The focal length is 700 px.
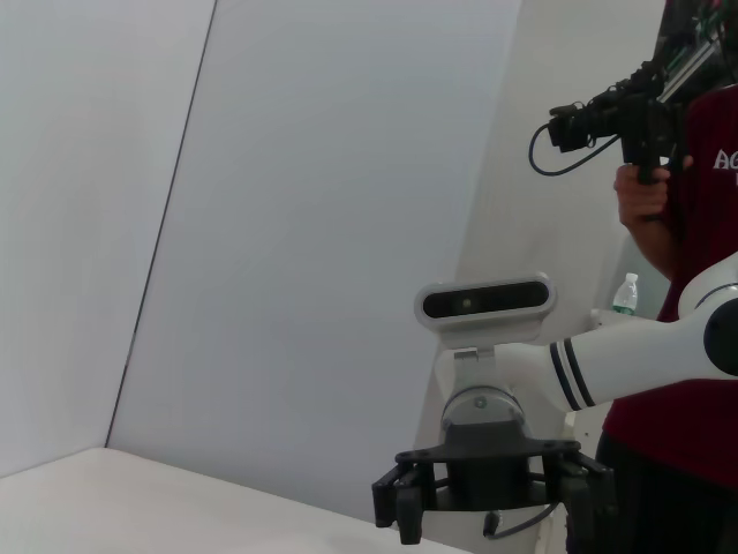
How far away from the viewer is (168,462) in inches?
36.10

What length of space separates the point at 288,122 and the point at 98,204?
278 mm

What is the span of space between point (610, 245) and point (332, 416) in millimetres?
1405

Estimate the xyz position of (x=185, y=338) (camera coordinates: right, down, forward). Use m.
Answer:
(-0.231, 0.077, 0.924)

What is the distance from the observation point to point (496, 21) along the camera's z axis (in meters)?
0.929

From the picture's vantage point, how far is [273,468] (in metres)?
0.913

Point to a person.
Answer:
(677, 289)

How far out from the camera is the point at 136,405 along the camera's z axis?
0.923 m

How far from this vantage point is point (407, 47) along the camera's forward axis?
932mm

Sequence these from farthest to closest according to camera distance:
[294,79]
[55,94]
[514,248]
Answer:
[514,248] > [294,79] > [55,94]

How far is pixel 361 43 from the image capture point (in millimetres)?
934

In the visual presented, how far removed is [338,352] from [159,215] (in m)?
0.295

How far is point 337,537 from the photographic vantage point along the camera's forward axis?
30.85 inches

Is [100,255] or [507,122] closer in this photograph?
[100,255]

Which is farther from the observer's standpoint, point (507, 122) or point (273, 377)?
point (507, 122)

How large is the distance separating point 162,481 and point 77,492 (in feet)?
0.382

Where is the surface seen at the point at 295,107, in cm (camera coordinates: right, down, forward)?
(-8.7, -22.8, 93.3)

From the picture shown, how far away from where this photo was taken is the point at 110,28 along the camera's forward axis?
721 mm
